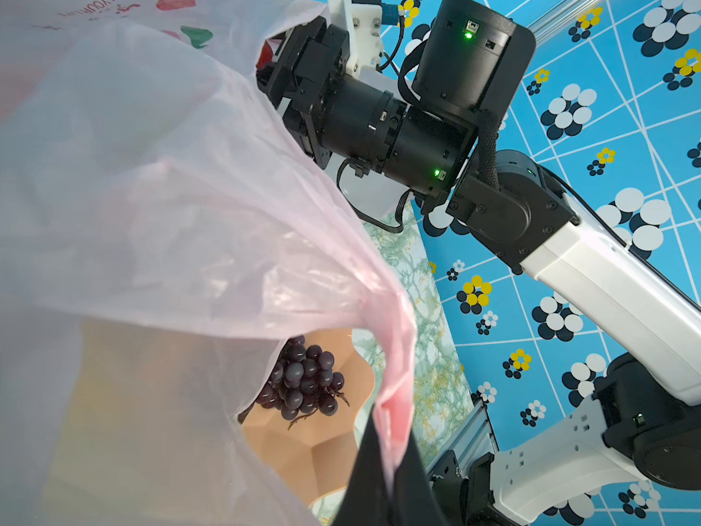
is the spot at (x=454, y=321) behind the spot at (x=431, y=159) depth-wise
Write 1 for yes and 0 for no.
1
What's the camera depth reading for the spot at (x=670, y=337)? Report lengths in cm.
20.9
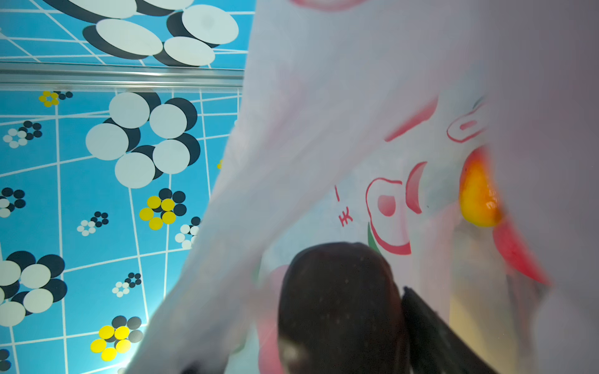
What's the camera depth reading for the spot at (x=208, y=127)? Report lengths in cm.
52.3
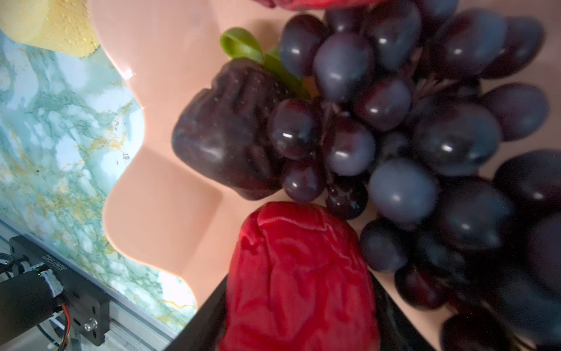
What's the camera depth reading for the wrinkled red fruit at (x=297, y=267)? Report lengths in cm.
7.0
